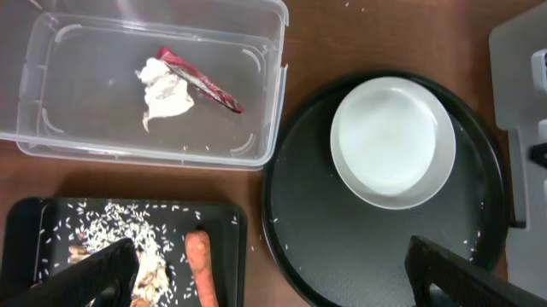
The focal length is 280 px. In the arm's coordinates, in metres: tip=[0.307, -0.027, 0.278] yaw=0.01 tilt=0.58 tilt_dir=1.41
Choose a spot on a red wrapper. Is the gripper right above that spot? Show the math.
Red wrapper: at (201, 81)
Going straight down, the gripper lands at: (249, 202)
Offset right in the picture ~ -0.065 m
Offset up in the picture ~ 0.152 m
Picture right, in the arm's axes = (cos(yaw), sin(yaw)) = (cos(0.01), sin(0.01)) = (1.000, 0.010)
Picture up, in the arm's axes = (-sin(yaw), cos(yaw)) = (-0.010, 1.000)
Move = offset right * picture right + offset up * picture up = -0.065 * (1.000, 0.010) + 0.152 * (-0.010, 1.000) = (-0.067, 0.151) m
Goal = tip + move = (0.307, -0.027) + (-0.067, 0.151) = (0.240, 0.124) m
Distance to move = sqrt((-0.067)**2 + 0.151**2) = 0.165 m
Lined up (within 0.02 m)? 0.165 >= 0.02, so no
